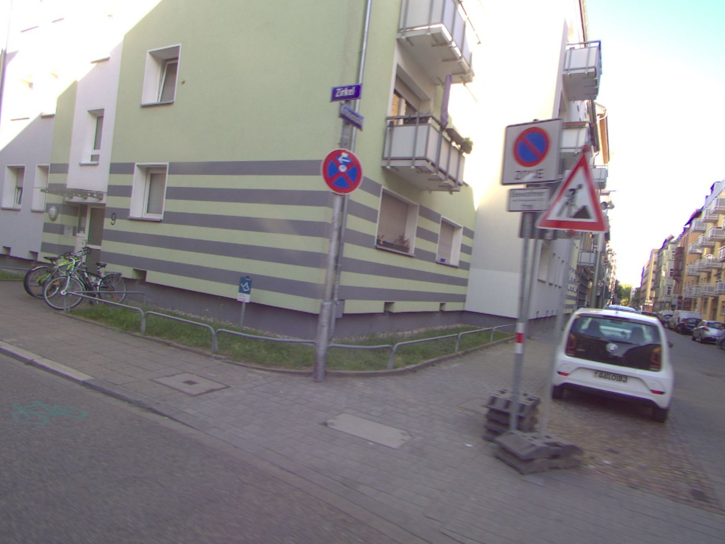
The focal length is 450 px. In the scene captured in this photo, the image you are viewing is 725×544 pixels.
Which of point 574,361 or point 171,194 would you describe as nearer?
point 574,361

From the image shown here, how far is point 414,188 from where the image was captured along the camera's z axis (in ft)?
38.1

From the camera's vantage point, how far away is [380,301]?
10.6 meters

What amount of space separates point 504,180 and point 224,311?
23.3ft

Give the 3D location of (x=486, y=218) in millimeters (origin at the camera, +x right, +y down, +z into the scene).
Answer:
(4552, -1888, 16321)

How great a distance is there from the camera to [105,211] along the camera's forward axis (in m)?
12.0

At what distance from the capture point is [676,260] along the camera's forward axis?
234 ft

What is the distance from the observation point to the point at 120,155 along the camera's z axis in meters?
11.9

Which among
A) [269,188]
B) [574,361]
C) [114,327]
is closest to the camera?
[574,361]

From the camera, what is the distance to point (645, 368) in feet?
20.1

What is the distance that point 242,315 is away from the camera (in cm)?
963

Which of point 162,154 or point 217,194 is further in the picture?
point 162,154

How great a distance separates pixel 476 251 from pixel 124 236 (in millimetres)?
11316

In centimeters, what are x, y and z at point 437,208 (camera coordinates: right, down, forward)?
(222, -179, 1311)

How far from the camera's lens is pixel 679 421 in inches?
258

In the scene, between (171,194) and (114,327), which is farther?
(171,194)

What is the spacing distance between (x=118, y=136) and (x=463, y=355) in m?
10.2

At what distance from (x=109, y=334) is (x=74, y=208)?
24.7 feet

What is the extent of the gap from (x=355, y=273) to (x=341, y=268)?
2.41 ft

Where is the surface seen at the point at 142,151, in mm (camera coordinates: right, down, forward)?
(-5462, -2869, 11405)

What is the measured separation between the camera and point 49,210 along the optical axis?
13.4m

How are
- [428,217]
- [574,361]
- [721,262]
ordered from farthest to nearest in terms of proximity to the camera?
[721,262] → [428,217] → [574,361]

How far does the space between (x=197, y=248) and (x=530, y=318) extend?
11.3 meters
